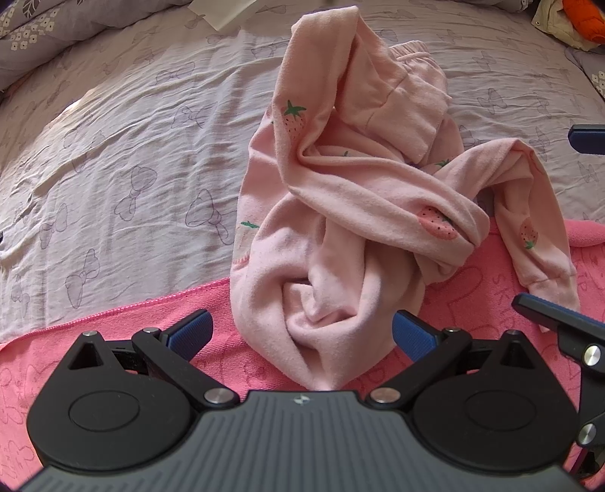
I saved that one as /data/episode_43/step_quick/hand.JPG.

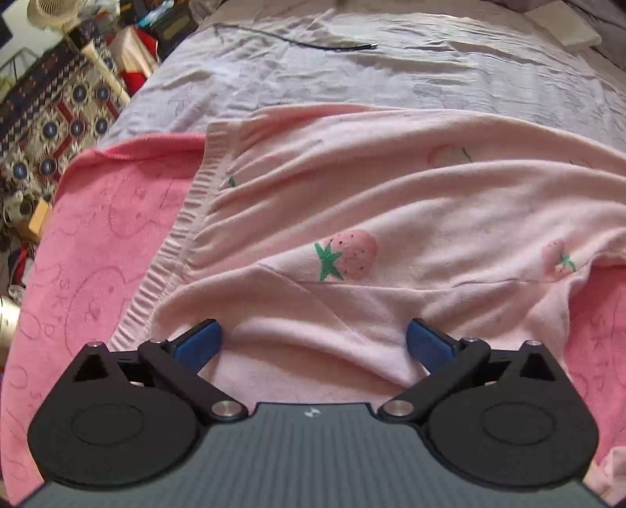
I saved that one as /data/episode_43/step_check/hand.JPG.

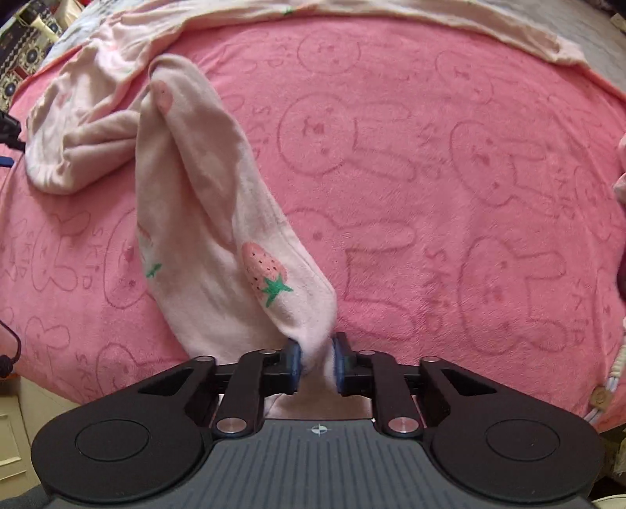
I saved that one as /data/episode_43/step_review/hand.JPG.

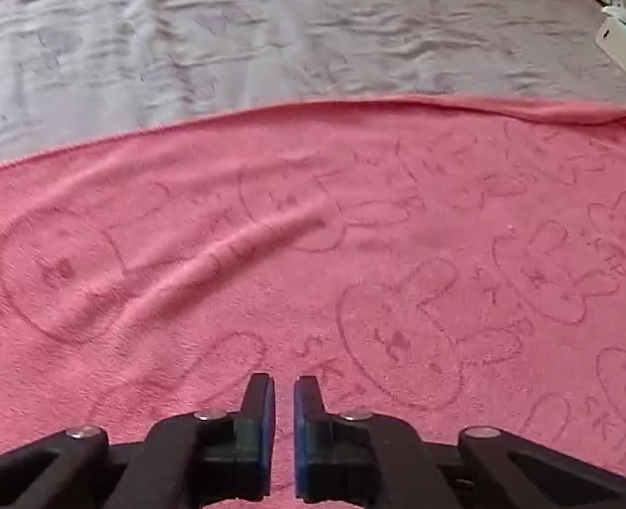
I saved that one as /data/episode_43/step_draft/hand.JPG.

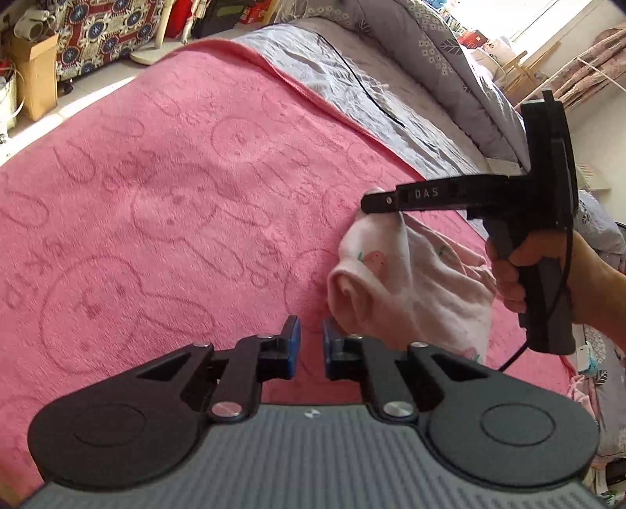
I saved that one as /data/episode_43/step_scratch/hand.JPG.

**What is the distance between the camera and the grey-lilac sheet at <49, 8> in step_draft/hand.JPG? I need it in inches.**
15.0 in.

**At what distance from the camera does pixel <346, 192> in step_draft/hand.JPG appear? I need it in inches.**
13.7 in.

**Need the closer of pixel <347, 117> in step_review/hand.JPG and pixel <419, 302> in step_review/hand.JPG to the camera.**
Pixel <419, 302> in step_review/hand.JPG.

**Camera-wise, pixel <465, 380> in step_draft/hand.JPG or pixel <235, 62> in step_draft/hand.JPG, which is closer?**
Pixel <465, 380> in step_draft/hand.JPG.

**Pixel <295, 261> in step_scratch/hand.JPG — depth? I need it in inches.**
9.2 in.

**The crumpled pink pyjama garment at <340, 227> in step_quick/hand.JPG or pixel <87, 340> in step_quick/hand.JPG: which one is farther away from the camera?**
The crumpled pink pyjama garment at <340, 227> in step_quick/hand.JPG.

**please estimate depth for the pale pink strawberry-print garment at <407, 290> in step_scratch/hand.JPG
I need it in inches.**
8.7 in.

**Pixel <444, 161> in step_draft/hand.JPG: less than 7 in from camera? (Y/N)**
N.

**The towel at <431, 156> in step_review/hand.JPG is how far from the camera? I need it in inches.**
7.6 in.

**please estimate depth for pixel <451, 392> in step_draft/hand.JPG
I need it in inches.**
10.8 in.

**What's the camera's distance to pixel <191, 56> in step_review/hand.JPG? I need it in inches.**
8.9 in.

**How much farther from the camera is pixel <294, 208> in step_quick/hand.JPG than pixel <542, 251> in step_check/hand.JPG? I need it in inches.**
2.3 in.

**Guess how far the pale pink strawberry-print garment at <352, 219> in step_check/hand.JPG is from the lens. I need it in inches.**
6.5 in.

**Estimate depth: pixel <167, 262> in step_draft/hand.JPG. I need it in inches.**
10.6 in.

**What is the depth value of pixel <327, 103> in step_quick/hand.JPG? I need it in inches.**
7.3 in.

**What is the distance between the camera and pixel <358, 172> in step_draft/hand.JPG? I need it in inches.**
14.3 in.

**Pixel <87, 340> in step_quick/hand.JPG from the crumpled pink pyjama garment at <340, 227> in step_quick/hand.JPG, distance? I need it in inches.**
5.9 in.

